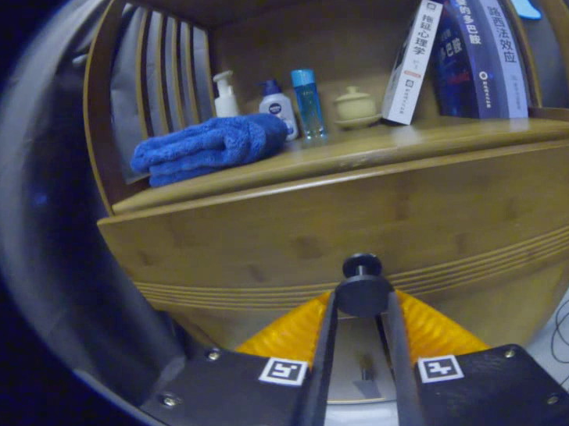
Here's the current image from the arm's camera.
Input: The spot at x=480, y=240 closer than the spot at x=184, y=196? Answer yes or no.
Output: Yes
Input: From the camera's viewpoint, is the spot at x=525, y=139 closer in than the spot at x=187, y=266? Answer yes or no.
Output: Yes
Input: What is the depth value of the spot at x=468, y=118 in centimeters? Number only.
Output: 25.9
Input: What's the depth to the spot at x=188, y=278 in centimeters? Number only.
Output: 23.5
Input: Say how far the spot at x=188, y=278 is from the spot at x=184, y=196. Measure in centimeters. Number only.
Output: 9.0
Input: Distance from camera to the spot at x=452, y=176: does it exceed 6 cm? Answer yes or no.
Output: Yes
